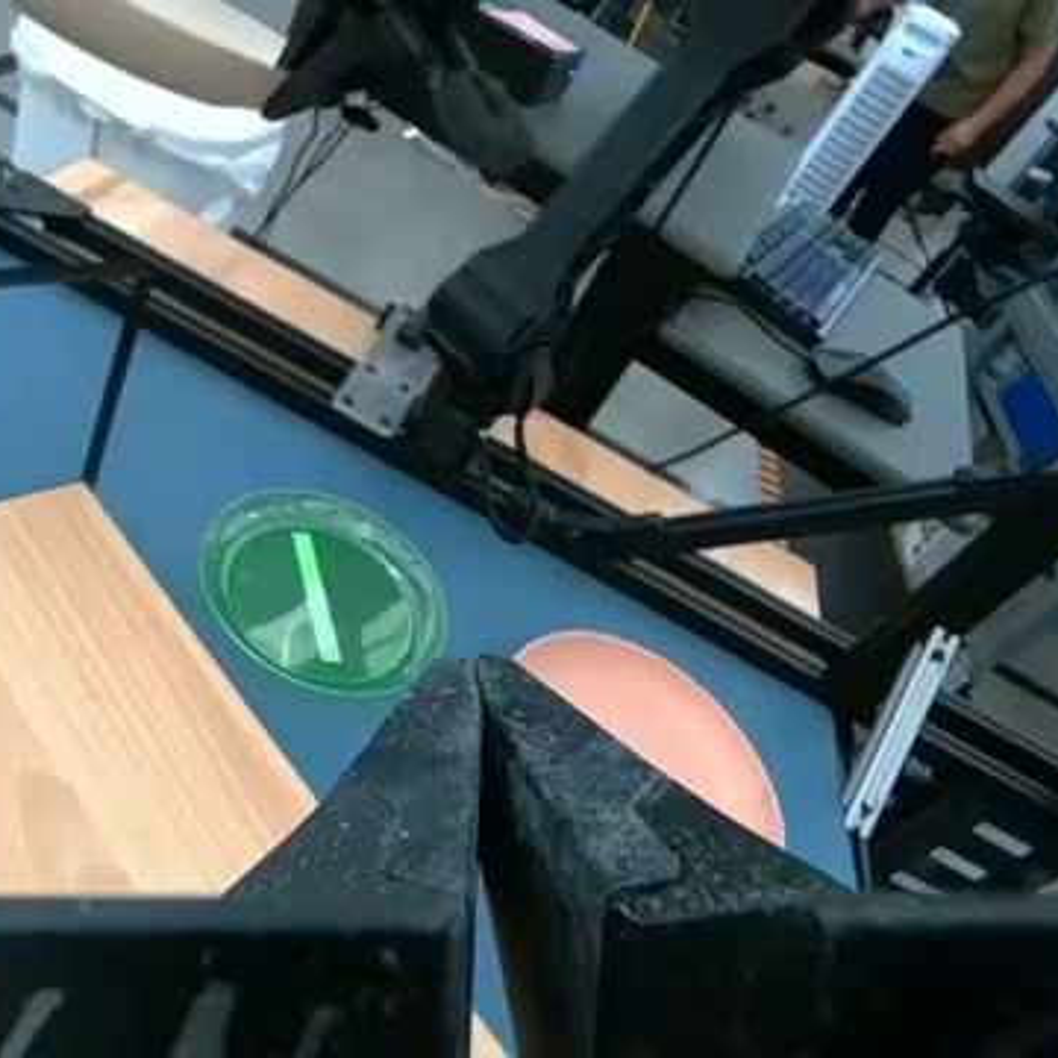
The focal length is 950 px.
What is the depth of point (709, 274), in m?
0.880
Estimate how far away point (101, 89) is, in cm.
142.9
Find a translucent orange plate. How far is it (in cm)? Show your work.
Pixel: (609, 677)
Endpoints: (555, 634), (778, 802)
Span in the image = sqrt((778 - 555)**2 + (802 - 634)**2) = 279 px
Real span ~ 17.0 cm
Depth = focal length * real span / span in the image = 950 * 17.0 / 279 = 57.9 cm
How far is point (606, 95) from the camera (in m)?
1.010
